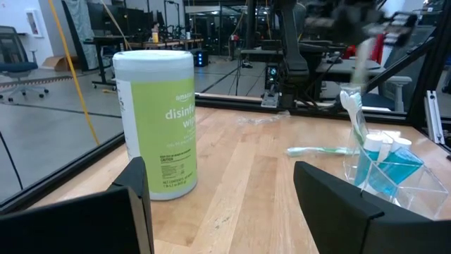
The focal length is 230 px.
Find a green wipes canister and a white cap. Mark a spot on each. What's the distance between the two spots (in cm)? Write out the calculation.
Green wipes canister: pixel (153, 71), depth ≈ 27.1 cm
White cap: pixel (373, 141), depth ≈ 33.8 cm
Offset in the image plane ≈ 31.8 cm
Depth offset = 33.8 - 27.1 = 6.7 cm
Total distance = √(offset in the image plane² + depth offset²) = √(31.8² + 6.7²) = 32.5 cm
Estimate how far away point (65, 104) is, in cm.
348.8
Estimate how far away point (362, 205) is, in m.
0.07
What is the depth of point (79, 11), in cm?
480.3
